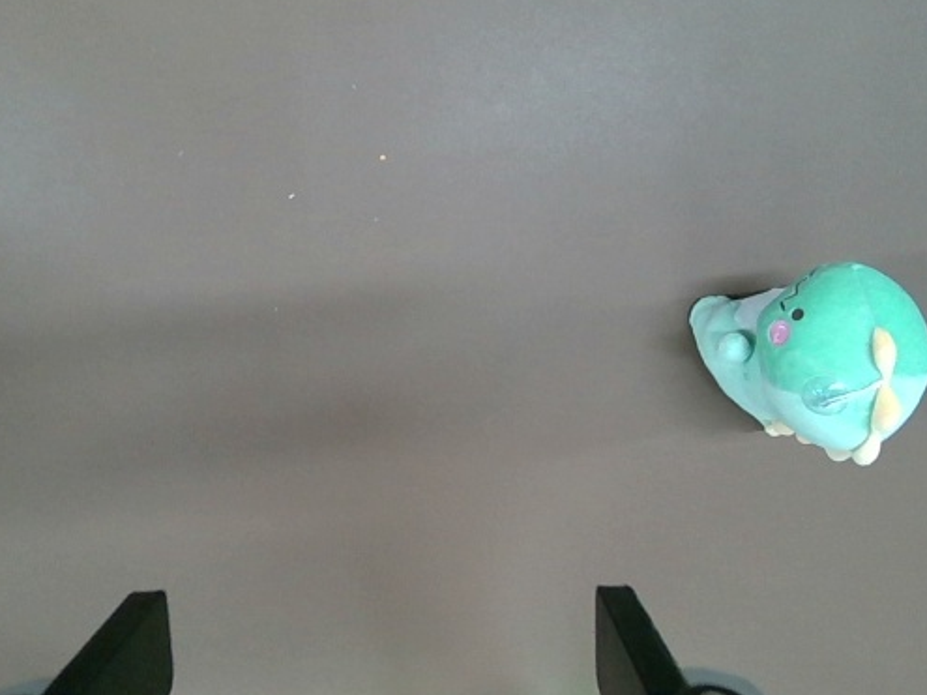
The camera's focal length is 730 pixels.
Looking at the wrist camera feed, what's the up/down separation between the green toy dinosaur and the gripper's pointing line (cm)?
Up by 1.3 centimetres
hmm, the green toy dinosaur... left of my hand or right?
(A) left
(B) right
B
how far ahead of the gripper tips is the green toy dinosaur along its axis
(A) 14.2 centimetres
(B) 29.7 centimetres
(C) 6.8 centimetres
B
